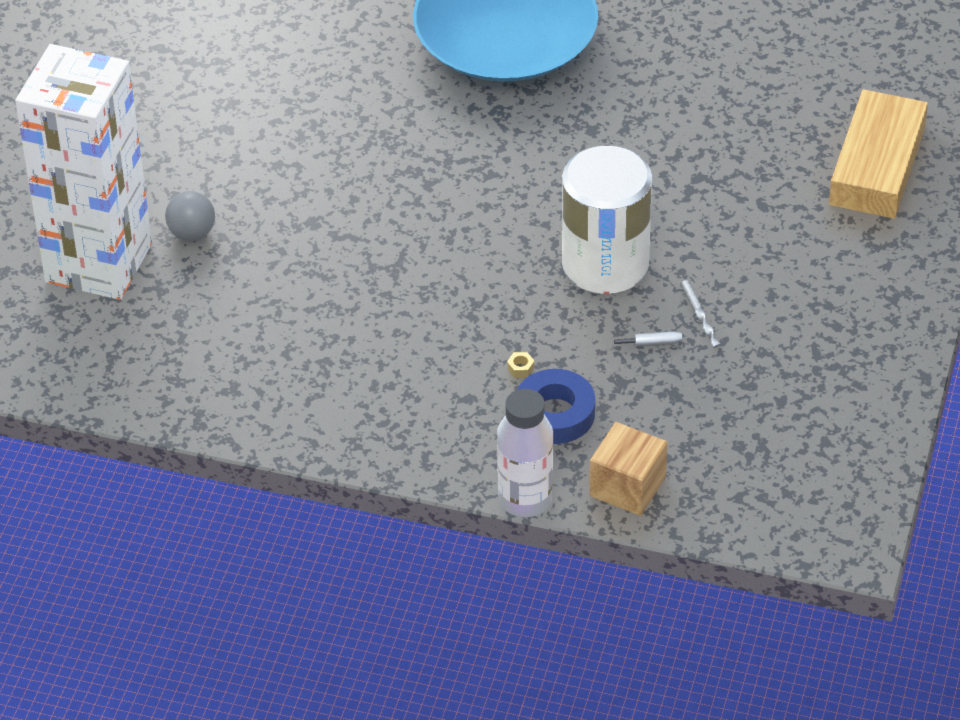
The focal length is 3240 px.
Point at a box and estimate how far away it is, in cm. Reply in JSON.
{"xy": [85, 170], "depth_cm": 262.9}
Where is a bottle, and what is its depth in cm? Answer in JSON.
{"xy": [525, 455], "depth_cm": 251.5}
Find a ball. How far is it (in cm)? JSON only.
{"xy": [190, 216], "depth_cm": 275.1}
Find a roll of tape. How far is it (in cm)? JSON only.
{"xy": [567, 392], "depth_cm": 264.3}
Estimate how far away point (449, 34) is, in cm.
294.5
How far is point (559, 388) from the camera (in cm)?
264.4
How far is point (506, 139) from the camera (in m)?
2.861
